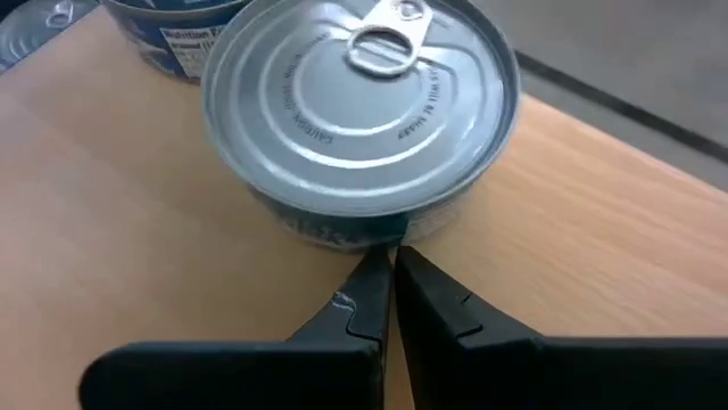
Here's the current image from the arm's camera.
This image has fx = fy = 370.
Question: The spot at pixel 150,98 closer than 30 centimetres to the lens? Write 1 for yes and 0 for no.
Answer: 1

Question: depth of the spot at pixel 204,134
I need it in cm. A rough figure will do. Say it as you would aloud.
Answer: Thirteen centimetres.

Question: Length of the straight line joining the spot at pixel 221,281 and the spot at pixel 150,98? I need it in cm. A rough figure will do. Say it as you would aloud.
Answer: Eight centimetres.

Question: Range to the spot at pixel 243,294? I need it in cm. A rough figure will do. Say it as you would aloud.
Answer: Eleven centimetres.

